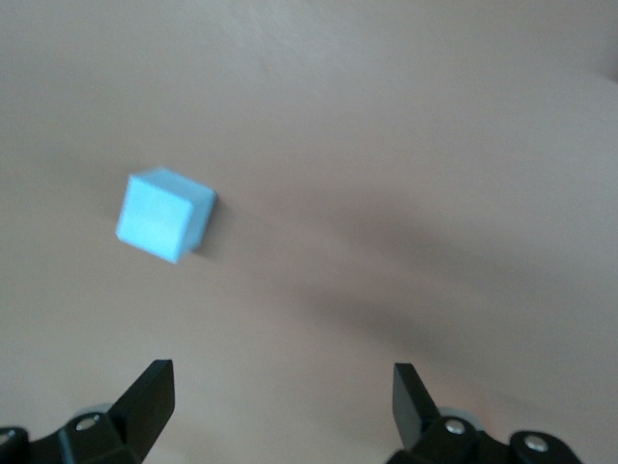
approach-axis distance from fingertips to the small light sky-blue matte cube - 0.178 meters
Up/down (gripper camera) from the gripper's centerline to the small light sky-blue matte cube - Up
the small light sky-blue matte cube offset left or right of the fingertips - Left 0.115 meters
